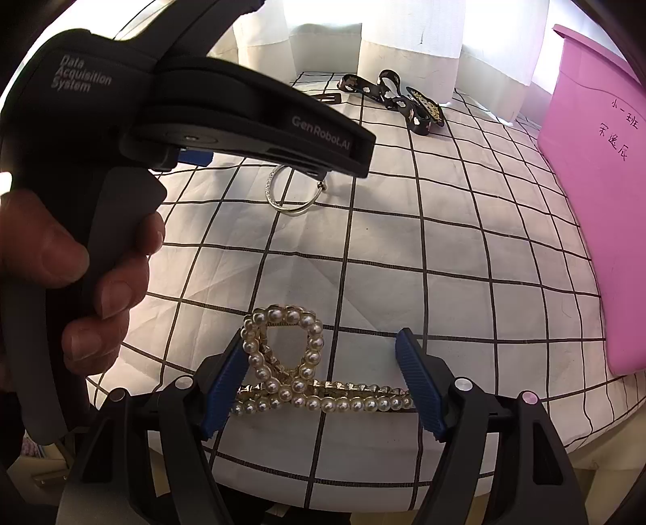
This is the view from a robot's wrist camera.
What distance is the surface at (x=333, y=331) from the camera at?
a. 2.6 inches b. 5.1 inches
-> b. 5.1 inches
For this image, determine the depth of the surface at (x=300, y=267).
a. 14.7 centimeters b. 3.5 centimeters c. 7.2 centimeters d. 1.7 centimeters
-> a. 14.7 centimeters
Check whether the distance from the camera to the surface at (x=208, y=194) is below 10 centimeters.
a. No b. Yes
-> a. No
